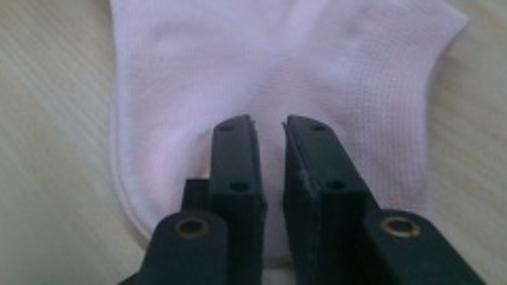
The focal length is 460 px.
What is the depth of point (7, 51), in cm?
14.2
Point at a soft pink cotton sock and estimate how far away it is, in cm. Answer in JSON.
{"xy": [275, 28], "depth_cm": 13.2}
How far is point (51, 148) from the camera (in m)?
0.12
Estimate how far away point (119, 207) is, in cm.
11.1
